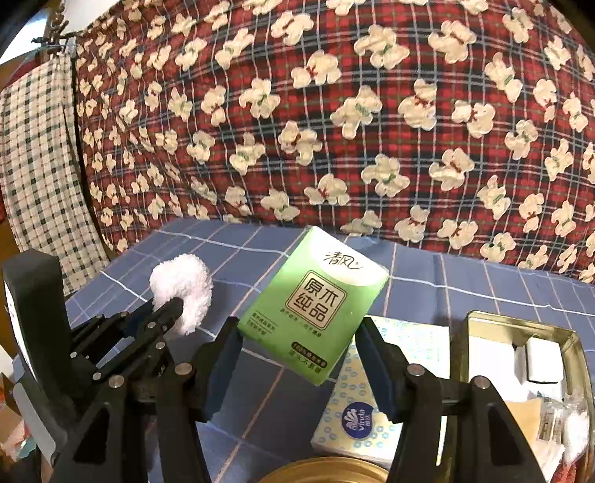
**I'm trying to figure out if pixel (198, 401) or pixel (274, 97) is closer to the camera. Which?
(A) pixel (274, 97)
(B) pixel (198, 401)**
(B)

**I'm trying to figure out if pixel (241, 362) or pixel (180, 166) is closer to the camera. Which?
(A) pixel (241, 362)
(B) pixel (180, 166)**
(A)

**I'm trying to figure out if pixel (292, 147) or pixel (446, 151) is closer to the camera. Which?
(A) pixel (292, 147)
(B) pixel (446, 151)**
(B)

